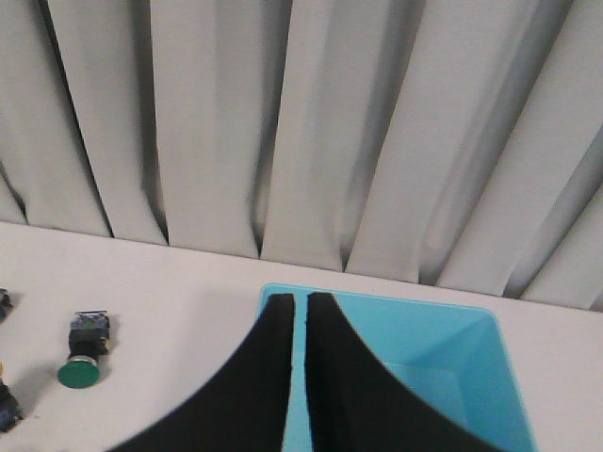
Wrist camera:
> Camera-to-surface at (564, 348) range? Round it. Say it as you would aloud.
Fifty-seven centimetres.
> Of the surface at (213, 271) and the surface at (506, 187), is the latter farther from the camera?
No.
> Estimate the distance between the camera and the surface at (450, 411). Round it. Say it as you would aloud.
Forty-nine centimetres.
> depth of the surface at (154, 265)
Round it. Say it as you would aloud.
Sixty-one centimetres.
